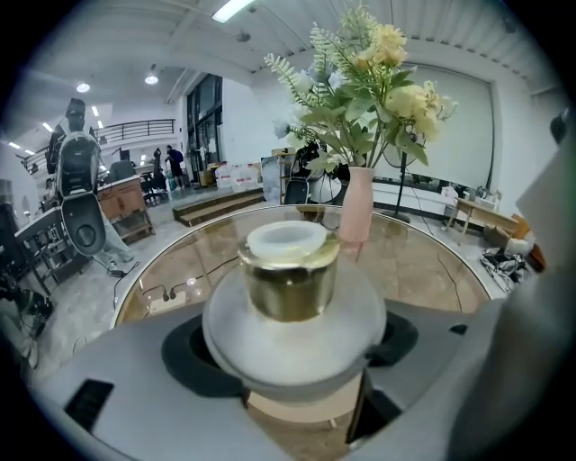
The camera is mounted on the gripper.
Q1. check: width of the pink vase < 7 cm? Yes or no?
A1. Yes.

Q2. What's the distance to the pink vase from the camera position in centimeters? No need to be exact. Number only.
A2. 21

